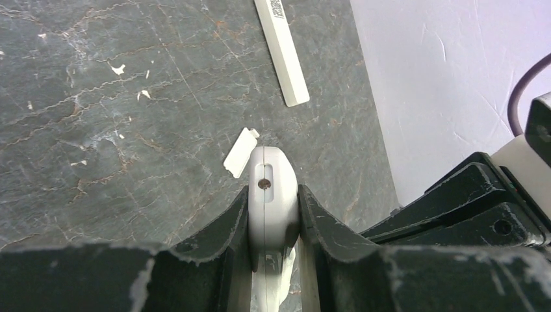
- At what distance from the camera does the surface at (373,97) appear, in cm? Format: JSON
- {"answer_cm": 72.7}
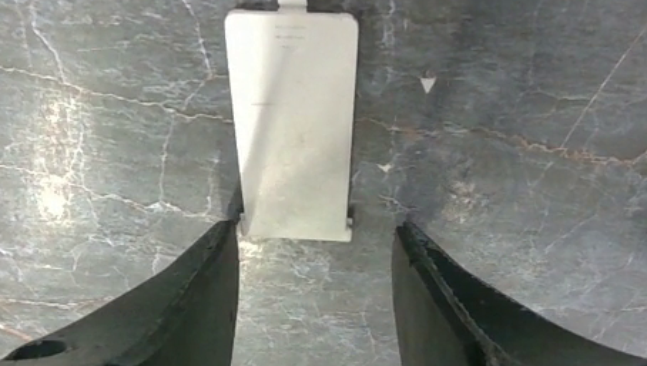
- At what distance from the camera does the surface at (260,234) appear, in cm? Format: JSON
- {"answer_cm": 15.3}
